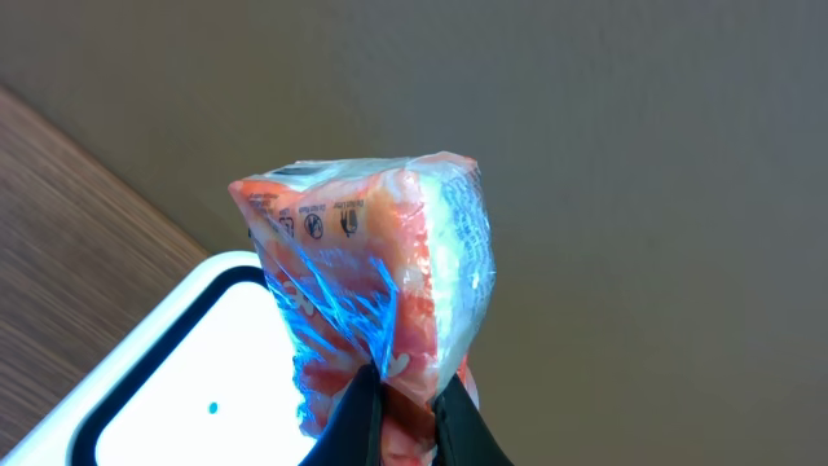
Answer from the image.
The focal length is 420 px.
[INFO] tool tip to the white scanner at (181,363) along axis: 1.5 inches
[INFO] the white scanner at (181,363) lateral side: Left
